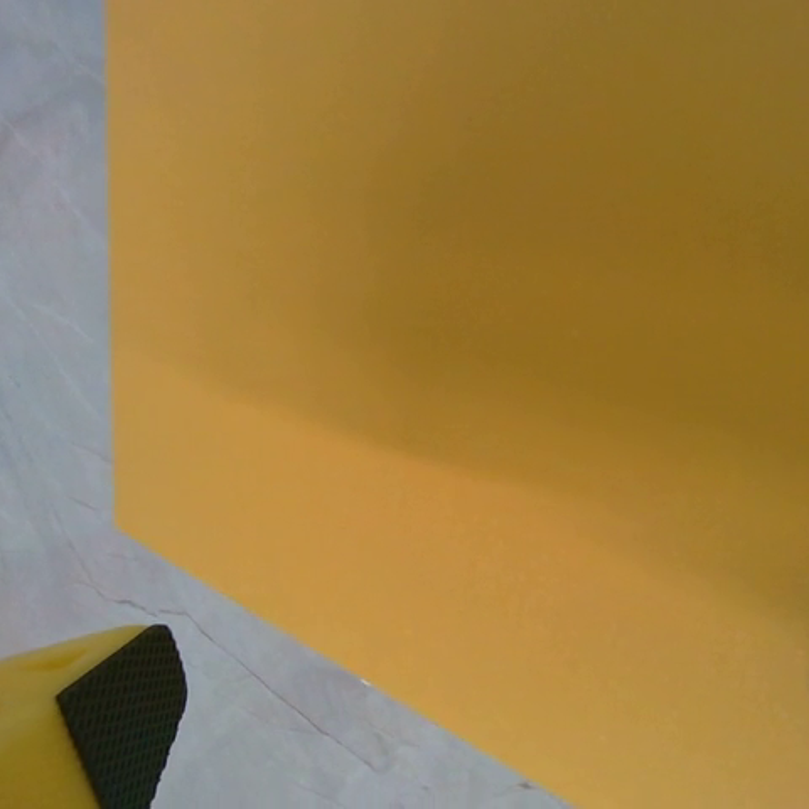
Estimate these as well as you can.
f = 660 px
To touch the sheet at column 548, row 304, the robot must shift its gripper 1 centimetre to the right, 4 centimetres up and 3 centimetres forward.
